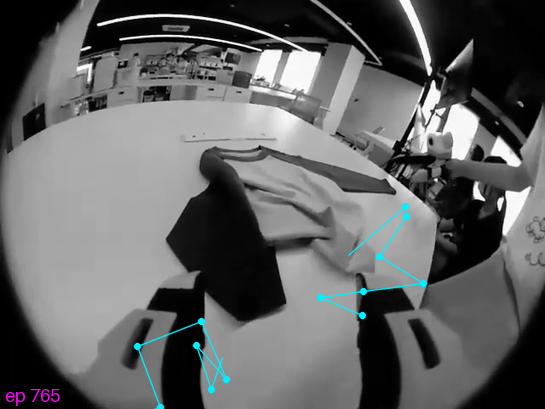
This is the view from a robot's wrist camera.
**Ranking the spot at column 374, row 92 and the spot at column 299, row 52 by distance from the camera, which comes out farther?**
the spot at column 299, row 52

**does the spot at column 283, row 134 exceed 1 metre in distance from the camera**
no

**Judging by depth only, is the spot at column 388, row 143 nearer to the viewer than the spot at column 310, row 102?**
yes

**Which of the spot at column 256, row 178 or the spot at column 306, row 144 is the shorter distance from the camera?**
the spot at column 256, row 178

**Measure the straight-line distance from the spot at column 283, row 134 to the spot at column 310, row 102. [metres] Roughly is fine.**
2.5 metres

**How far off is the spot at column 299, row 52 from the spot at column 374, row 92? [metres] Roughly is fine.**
3.0 metres

